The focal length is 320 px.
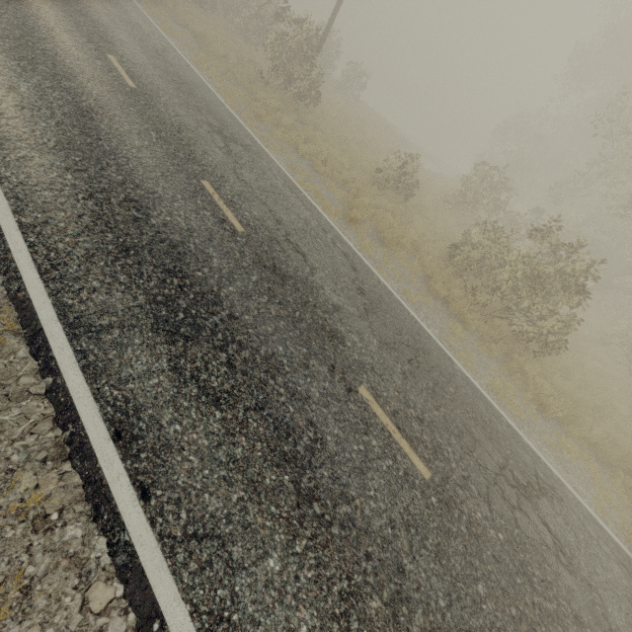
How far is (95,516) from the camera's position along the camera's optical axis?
10.00ft

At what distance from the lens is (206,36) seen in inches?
603

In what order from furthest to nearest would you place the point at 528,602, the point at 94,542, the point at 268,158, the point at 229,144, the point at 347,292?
the point at 268,158, the point at 229,144, the point at 347,292, the point at 528,602, the point at 94,542

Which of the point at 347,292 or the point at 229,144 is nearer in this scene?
the point at 347,292

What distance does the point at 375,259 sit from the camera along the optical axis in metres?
9.95

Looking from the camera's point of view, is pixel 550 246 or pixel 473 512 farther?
pixel 550 246

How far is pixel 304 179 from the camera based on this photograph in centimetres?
1127

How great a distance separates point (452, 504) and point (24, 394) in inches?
231

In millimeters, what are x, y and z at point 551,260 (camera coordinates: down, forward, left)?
(-1688, 9562, -7127)

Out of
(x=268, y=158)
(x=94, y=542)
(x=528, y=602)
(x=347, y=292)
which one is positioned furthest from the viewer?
(x=268, y=158)

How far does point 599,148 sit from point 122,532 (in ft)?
109

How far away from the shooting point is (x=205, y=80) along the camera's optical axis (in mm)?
12367

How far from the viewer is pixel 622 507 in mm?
7852

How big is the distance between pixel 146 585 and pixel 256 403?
6.88ft

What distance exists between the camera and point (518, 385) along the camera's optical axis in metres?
9.27

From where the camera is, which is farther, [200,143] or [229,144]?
[229,144]

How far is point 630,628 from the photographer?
16.9ft

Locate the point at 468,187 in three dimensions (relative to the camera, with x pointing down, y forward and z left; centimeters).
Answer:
(-743, 1822, -880)

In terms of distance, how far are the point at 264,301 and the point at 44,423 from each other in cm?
340

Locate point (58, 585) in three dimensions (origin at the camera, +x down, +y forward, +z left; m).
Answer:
(2.30, 2.70, 2.20)

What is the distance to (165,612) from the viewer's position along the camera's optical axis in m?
2.80

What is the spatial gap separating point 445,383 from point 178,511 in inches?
227
